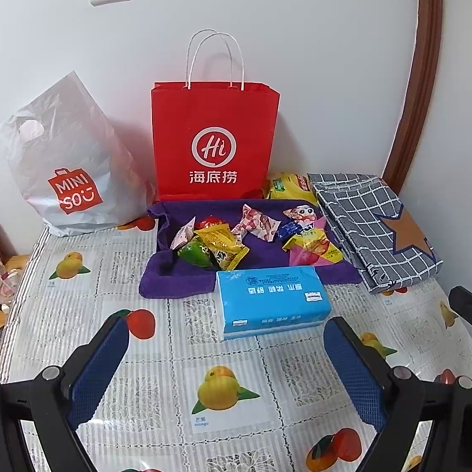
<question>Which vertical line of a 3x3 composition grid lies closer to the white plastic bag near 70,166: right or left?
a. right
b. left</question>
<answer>b</answer>
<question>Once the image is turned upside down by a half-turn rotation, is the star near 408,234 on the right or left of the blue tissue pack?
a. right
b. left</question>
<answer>b</answer>
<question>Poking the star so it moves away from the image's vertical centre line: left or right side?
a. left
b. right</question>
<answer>a</answer>
